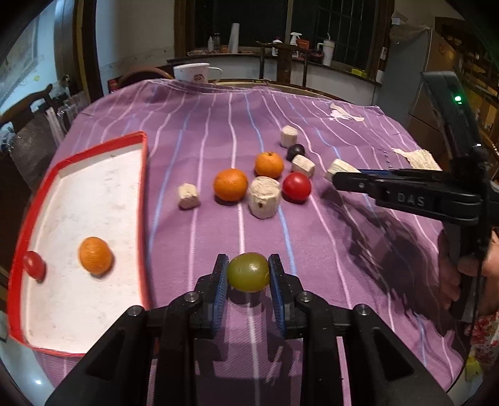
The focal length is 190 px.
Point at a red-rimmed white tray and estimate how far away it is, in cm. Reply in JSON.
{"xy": [92, 193], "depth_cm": 19.8}
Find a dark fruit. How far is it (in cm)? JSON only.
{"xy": [295, 150], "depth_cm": 24.8}
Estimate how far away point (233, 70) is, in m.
1.265
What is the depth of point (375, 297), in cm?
13.1
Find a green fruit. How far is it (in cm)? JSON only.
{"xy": [248, 274], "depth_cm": 10.4}
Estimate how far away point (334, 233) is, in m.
0.179
